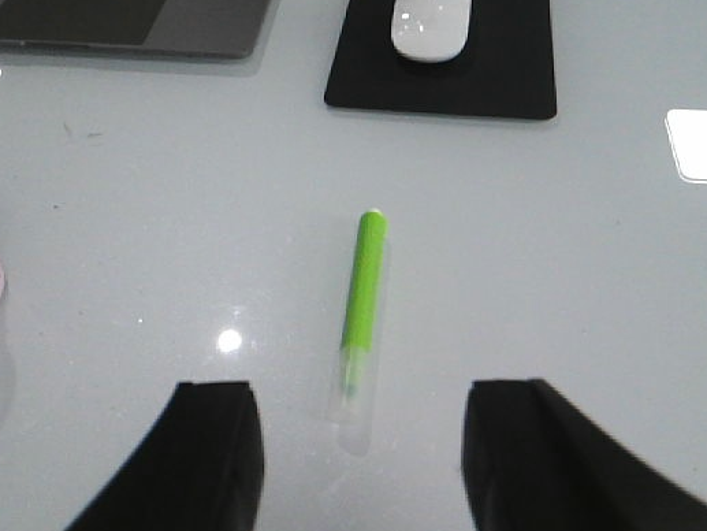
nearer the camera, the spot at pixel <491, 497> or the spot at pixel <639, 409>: the spot at pixel <491, 497>
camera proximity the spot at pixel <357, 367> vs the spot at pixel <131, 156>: the spot at pixel <357, 367>
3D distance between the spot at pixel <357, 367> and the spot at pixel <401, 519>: 7.8cm
